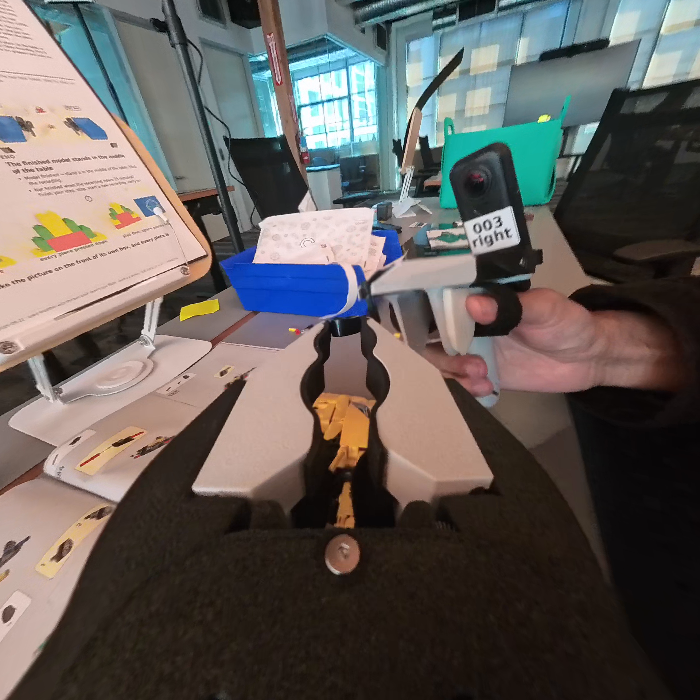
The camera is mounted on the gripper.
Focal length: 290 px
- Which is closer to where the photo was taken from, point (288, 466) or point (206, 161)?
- point (288, 466)
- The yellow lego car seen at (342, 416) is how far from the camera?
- 26.9 centimetres
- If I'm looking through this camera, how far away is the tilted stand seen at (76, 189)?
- 33.0 centimetres
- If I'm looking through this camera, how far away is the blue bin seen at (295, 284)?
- 50.4 centimetres
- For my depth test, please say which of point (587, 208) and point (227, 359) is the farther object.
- point (587, 208)
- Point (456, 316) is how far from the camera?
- 17.1 centimetres
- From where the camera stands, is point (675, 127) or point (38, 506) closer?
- point (38, 506)
